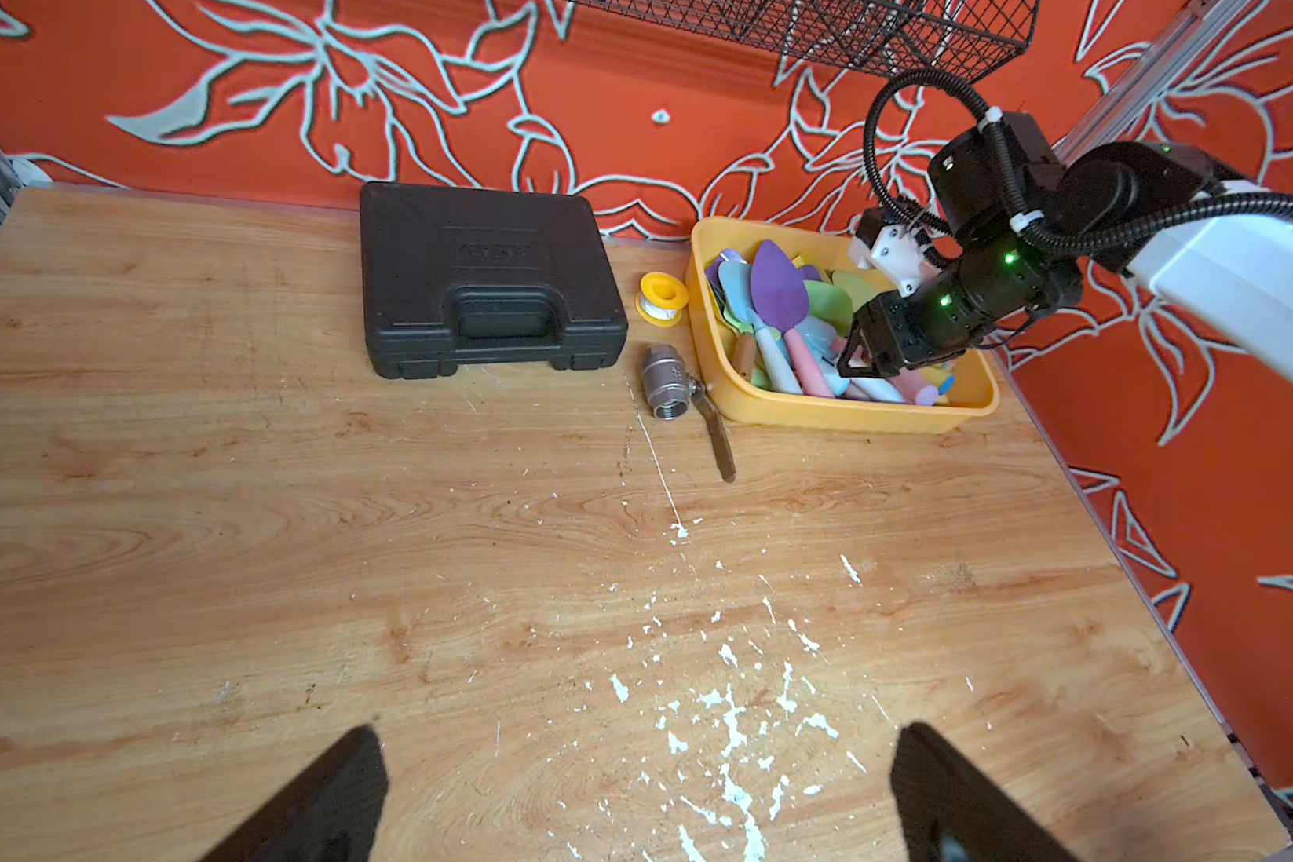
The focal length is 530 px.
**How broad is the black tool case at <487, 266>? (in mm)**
227 millimetres

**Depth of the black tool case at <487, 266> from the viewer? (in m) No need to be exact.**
0.49 metres

